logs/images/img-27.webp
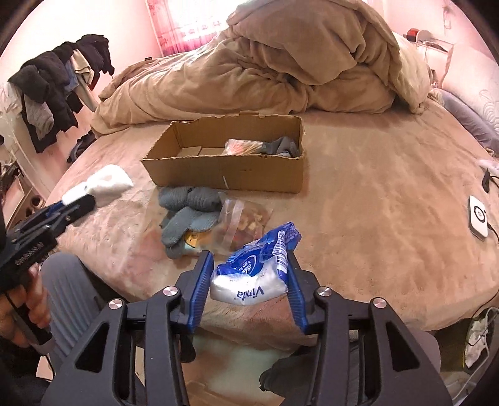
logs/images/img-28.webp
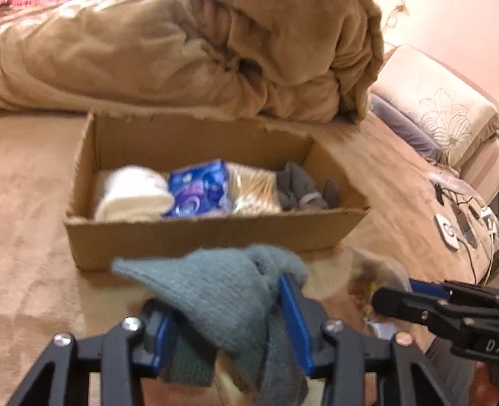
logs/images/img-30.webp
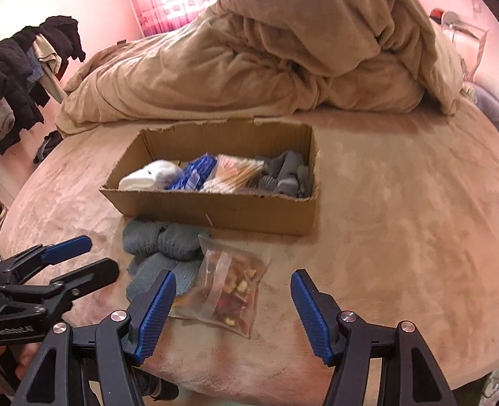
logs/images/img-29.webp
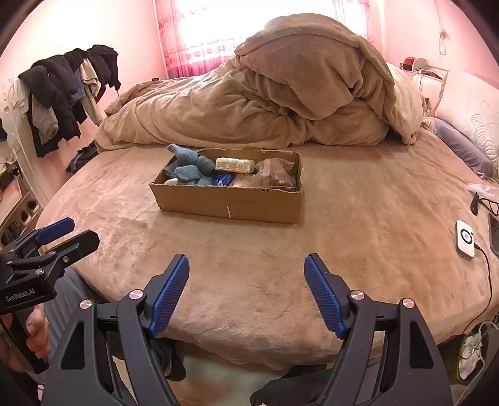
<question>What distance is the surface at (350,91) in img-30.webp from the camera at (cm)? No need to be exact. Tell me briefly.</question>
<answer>Estimated at 38 centimetres.</answer>
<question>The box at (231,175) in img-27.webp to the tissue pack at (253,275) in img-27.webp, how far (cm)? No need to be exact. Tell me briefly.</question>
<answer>I get 18 centimetres.</answer>
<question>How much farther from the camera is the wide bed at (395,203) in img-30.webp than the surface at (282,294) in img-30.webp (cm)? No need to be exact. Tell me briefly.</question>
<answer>Estimated 5 centimetres.</answer>
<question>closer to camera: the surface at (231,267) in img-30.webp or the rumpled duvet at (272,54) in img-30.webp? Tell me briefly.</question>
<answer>The surface at (231,267) in img-30.webp.</answer>
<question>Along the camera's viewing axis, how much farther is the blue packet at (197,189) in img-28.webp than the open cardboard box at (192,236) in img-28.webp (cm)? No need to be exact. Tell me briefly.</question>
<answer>It's 5 centimetres farther away.</answer>
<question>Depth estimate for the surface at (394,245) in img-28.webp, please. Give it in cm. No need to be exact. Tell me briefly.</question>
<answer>I'd estimate 30 centimetres.</answer>
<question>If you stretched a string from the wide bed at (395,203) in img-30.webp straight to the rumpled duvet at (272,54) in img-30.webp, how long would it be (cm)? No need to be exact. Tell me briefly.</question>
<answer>I get 36 centimetres.</answer>
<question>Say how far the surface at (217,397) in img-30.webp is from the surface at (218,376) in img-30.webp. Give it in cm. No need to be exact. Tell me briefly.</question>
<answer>The distance is about 3 centimetres.</answer>
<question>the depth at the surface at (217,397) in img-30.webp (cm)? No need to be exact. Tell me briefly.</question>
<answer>Estimated at 16 centimetres.</answer>
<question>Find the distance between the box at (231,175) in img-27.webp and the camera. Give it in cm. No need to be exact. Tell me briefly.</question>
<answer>Maybe 27 centimetres.</answer>
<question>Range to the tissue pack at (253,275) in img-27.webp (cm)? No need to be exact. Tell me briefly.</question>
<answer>Roughly 11 centimetres from the viewpoint.</answer>
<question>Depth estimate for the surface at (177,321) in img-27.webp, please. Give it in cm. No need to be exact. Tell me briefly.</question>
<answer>Looks like 6 centimetres.</answer>
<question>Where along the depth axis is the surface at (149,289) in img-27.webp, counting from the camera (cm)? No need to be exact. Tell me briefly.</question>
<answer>23 centimetres, roughly.</answer>
